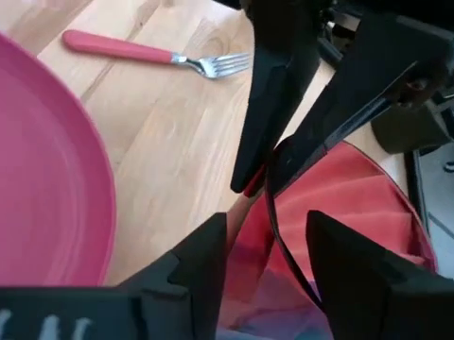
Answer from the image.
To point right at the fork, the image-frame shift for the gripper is up.
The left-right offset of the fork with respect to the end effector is 29 mm to the left.
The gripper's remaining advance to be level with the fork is 215 mm.
